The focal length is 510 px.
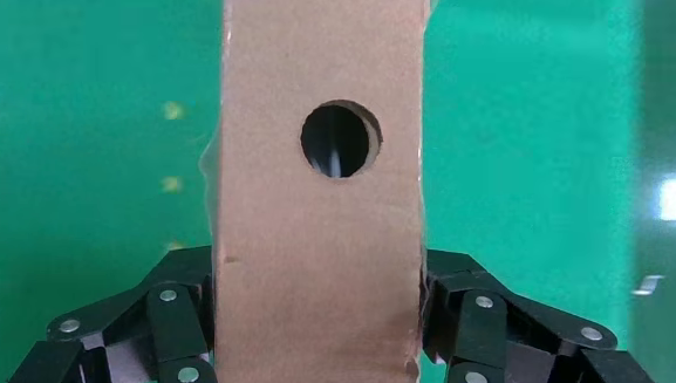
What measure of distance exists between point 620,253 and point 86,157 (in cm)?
49.8

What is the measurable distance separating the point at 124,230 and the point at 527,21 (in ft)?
1.388

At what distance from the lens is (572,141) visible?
20.09 inches

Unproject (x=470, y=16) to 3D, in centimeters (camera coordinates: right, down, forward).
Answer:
(12.3, -16.4, 50.6)

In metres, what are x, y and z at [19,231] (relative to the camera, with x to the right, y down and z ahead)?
(-0.274, 0.034, 0.409)

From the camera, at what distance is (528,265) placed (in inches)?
19.23

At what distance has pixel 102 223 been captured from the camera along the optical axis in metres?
0.424

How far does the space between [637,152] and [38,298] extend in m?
0.566

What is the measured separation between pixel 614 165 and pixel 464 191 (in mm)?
150

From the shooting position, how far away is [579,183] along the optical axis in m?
0.507

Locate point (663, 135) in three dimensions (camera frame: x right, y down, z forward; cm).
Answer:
(31.2, -5.3, 53.0)

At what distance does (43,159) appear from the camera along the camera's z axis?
422 mm

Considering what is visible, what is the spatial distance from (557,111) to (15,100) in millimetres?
496

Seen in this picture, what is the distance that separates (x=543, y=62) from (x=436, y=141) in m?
0.131

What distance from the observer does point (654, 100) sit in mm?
533

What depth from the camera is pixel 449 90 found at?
0.495 meters

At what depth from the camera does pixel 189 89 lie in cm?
44.5

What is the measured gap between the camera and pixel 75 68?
17.14 inches
